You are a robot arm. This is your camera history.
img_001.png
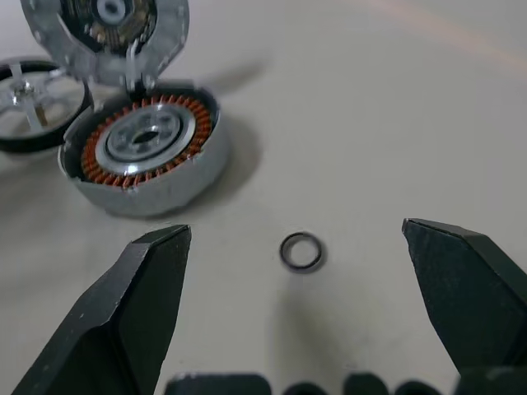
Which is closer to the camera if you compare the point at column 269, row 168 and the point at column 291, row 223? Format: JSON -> {"estimate": "point at column 291, row 223"}
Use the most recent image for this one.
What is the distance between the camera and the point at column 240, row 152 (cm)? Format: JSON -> {"estimate_cm": 20.5}
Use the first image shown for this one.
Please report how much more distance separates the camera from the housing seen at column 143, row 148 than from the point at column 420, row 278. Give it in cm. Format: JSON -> {"estimate_cm": 8.8}
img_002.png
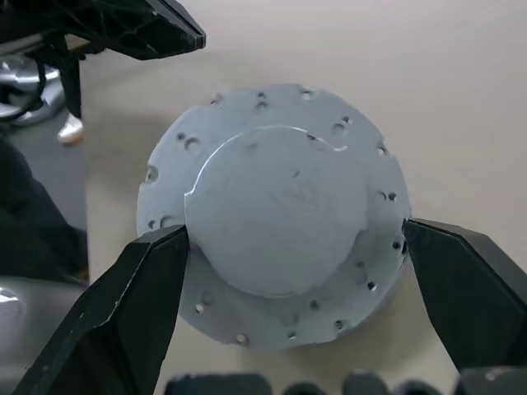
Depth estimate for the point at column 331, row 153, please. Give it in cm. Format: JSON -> {"estimate_cm": 9.5}
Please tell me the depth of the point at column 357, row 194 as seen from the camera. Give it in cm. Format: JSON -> {"estimate_cm": 9.4}
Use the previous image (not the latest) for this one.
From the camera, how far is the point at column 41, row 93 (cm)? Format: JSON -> {"estimate_cm": 23.4}
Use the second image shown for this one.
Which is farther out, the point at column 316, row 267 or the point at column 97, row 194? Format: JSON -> {"estimate": "point at column 97, row 194"}
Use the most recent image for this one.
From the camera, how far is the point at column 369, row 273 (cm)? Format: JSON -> {"estimate_cm": 9.6}
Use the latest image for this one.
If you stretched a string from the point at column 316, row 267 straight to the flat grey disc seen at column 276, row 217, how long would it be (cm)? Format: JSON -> {"estimate_cm": 1.8}
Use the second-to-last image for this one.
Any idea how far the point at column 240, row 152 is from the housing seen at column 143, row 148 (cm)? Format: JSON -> {"estimate_cm": 5.8}
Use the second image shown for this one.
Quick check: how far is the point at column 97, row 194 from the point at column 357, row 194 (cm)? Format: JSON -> {"estimate_cm": 16.8}
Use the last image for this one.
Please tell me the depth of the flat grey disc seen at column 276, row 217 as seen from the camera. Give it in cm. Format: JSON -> {"estimate_cm": 9.3}
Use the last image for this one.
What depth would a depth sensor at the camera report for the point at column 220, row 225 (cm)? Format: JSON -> {"estimate_cm": 9.3}
